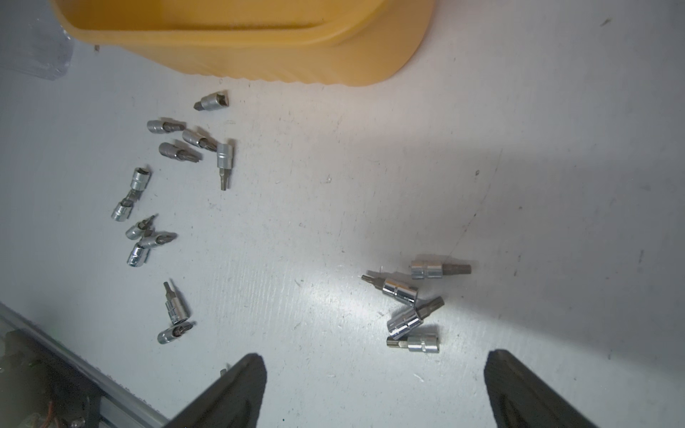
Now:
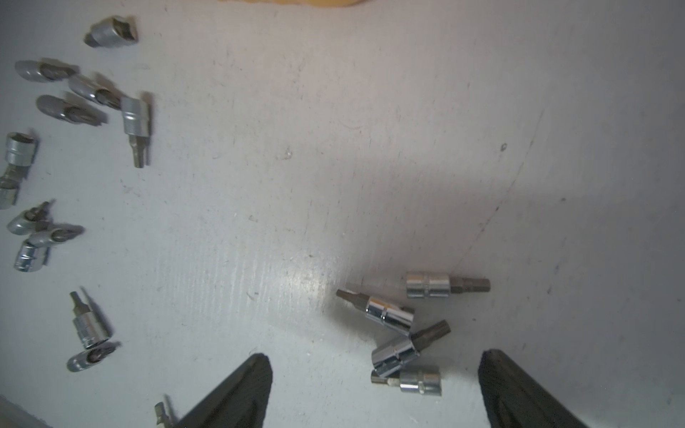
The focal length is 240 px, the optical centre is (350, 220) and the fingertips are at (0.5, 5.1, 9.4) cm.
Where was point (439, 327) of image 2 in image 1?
[436, 302]
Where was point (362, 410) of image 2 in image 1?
[380, 371]
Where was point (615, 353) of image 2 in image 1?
[566, 320]
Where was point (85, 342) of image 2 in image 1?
[173, 319]
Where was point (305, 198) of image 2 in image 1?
[340, 210]
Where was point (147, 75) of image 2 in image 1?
[233, 127]
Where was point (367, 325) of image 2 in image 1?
[384, 301]
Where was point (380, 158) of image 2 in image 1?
[392, 181]
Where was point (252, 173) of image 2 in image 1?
[302, 193]
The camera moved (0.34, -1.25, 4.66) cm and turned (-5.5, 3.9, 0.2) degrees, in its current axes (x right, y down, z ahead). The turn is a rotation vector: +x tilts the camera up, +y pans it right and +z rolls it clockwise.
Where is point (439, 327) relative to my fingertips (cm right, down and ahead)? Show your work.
In image 1: (436, 302)
Lens distortion: small
Corrected for the turn = (436, 302) rotated by (5.5, -3.9, -0.2) degrees = (416, 275)
Disparity in y = 275 - 327 = -52 px
Pixels from centre = 275 - 220 = 55 px
Depth = (focal length · move down - pixels from centre · move ahead) / disparity = (240 · (-1.25) - 55 · 4.66) / (-52) = (-300 - 256.3) / (-52) = -556.3 / (-52) = 10.7 cm
Right of the camera ≈ 4.0 cm
Down from the camera ≈ 4.4 cm
Offset = (right, down, depth) - fingertips = (4.0, 4.4, 10.7) - (0.5, 5.1, 9.4) = (3.5, -0.7, 1.3) cm
Between the fingers? maybe
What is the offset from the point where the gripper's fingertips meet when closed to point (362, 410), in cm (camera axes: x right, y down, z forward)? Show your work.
In image 1: (380, 371)
Lens distortion: small
Corrected for the turn = (380, 371) rotated by (5.5, -3.9, -0.2) degrees = (363, 340)
Disparity in y = 340 - 410 = -70 px
Pixels from centre = 340 - 220 = 120 px
Depth = (focal length · move down - pixels from centre · move ahead) / disparity = (240 · (-1.25) - 120 · 4.66) / (-70) = (-300 - 559.2) / (-70) = -859.2 / (-70) = 12.3 cm
Right of the camera ≈ 0.6 cm
Down from the camera ≈ 9.1 cm
Offset = (right, down, depth) - fingertips = (0.6, 9.1, 12.3) - (0.5, 5.1, 9.4) = (0.1, 4.0, 2.9) cm
Between the fingers? no
